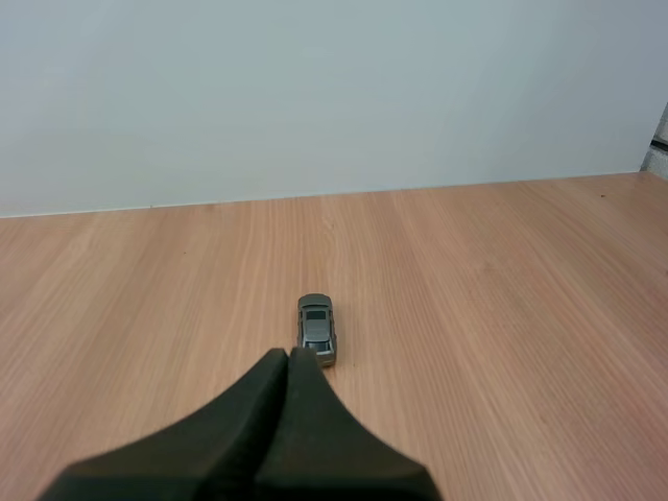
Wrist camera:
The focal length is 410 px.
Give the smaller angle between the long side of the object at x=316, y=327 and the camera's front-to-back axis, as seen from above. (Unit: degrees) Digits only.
5
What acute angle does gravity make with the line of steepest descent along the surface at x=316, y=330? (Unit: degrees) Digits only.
87
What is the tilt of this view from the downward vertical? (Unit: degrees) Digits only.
56
